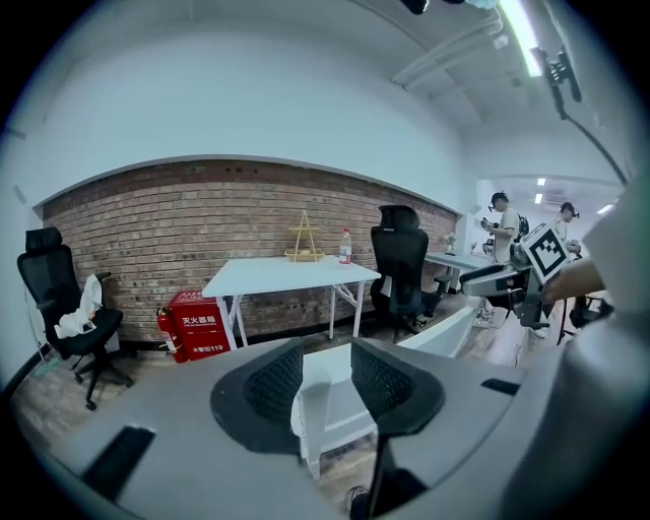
Of the two, the spot at pixel x=223, y=144 and the spot at pixel x=380, y=241, the one nearest the camera is the spot at pixel x=223, y=144.
The depth gap between the spot at pixel x=293, y=285 and the farther spot at pixel x=451, y=163 is 110.3 cm.
The direct distance between the spot at pixel x=325, y=345 and the spot at pixel x=293, y=285 works out to 92.1 cm.
